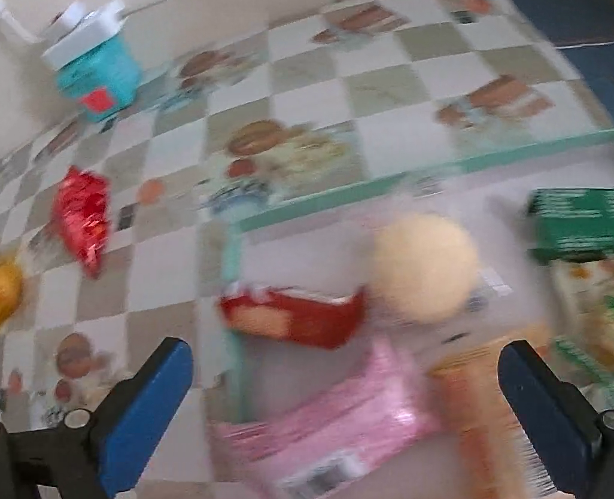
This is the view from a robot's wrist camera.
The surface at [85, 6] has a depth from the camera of 31.3 cm.
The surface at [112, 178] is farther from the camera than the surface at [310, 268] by 10.4 cm.
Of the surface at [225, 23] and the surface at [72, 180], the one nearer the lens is the surface at [72, 180].
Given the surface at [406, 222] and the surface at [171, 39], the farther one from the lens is the surface at [171, 39].
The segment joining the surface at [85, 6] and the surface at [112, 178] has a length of 23.1 cm.
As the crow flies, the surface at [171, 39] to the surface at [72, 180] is 23.8 cm.
